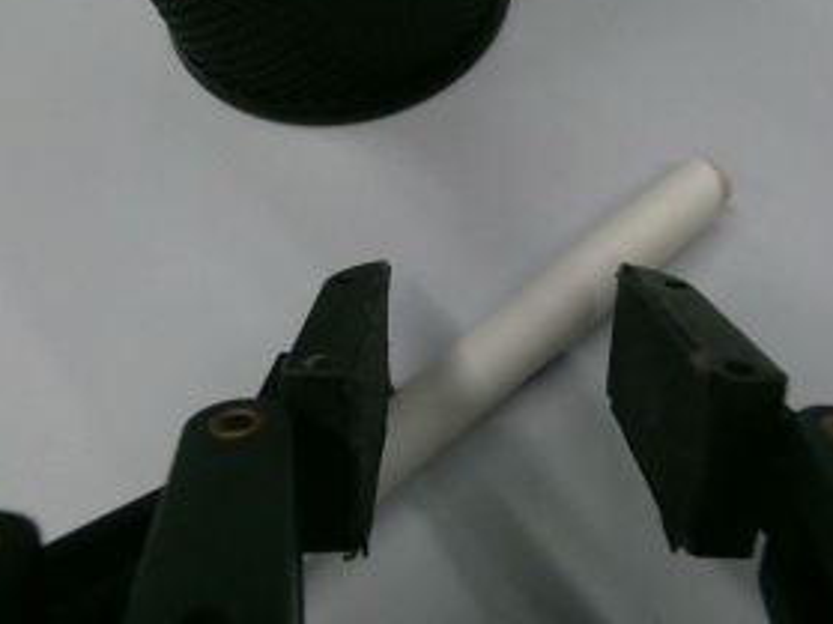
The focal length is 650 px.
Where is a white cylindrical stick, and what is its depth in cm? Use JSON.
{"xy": [613, 252], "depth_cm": 11.5}
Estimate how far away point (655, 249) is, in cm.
11.7
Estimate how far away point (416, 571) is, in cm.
10.6
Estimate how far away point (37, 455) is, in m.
0.116
